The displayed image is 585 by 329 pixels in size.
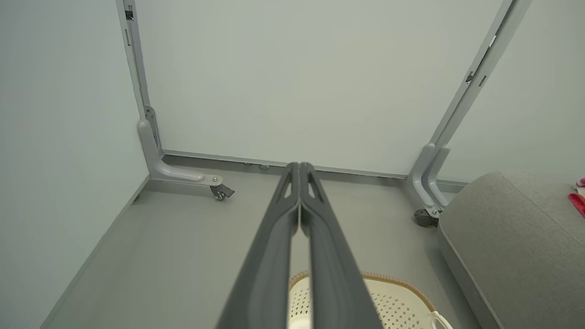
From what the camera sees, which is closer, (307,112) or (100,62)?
(100,62)

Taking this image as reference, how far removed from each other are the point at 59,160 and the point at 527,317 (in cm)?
87.5

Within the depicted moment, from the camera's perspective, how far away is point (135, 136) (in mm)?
570

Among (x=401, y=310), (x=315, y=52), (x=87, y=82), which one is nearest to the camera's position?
(x=87, y=82)

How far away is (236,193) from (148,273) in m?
0.33

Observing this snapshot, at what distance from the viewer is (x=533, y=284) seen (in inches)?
15.25

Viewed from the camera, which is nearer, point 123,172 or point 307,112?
point 123,172

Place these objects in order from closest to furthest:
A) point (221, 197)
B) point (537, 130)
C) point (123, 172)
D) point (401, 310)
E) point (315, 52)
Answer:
point (401, 310)
point (123, 172)
point (315, 52)
point (221, 197)
point (537, 130)

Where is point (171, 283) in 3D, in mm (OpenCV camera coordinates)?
(-283, 292, 514)

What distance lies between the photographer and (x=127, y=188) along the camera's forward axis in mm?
557

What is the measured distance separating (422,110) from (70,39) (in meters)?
0.89

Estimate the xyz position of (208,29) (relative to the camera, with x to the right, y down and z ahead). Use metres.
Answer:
(-0.220, -0.337, 0.577)

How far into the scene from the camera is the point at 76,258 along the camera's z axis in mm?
409

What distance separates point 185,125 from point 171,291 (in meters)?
0.47

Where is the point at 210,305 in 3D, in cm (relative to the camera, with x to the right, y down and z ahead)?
(-18.2, 32.8, 49.2)

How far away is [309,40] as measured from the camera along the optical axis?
0.61m

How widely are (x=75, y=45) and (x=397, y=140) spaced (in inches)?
34.53

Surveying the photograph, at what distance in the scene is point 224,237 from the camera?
63.4 cm

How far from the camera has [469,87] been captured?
2.342 feet

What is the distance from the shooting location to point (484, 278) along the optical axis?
1.589ft

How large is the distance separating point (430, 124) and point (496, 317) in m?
0.57

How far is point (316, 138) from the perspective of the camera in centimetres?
78.3
